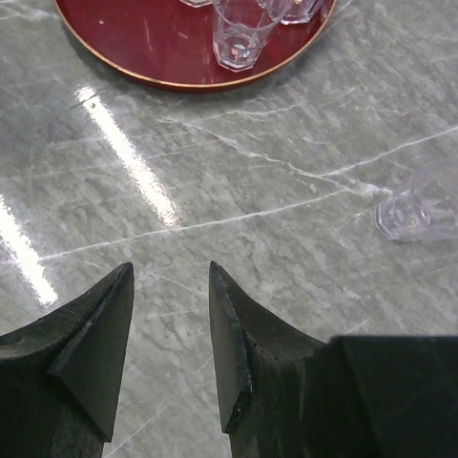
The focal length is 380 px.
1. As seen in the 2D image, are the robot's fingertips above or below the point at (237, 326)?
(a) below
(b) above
b
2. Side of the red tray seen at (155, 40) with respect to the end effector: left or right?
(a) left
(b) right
a
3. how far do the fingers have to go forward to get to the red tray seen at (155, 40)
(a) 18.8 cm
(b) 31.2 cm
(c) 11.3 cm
b
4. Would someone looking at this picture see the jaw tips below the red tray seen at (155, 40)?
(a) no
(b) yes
b
